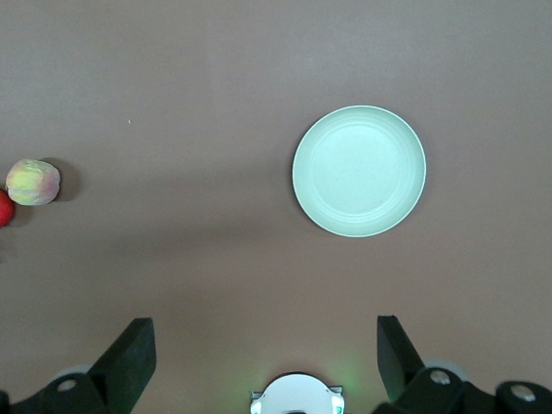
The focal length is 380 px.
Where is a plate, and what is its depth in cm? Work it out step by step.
Pixel: (359, 162)
Opposite edges: (293, 171), (425, 171)
Size in pixels = 425 - 293 = 132 px
Physical size ≈ 22.4 cm
Distance = focal length * physical size / size in pixels = 380 * 22.4 / 132 = 64.5 cm
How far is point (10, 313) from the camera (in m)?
0.72
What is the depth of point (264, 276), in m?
0.70
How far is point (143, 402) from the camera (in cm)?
75.9
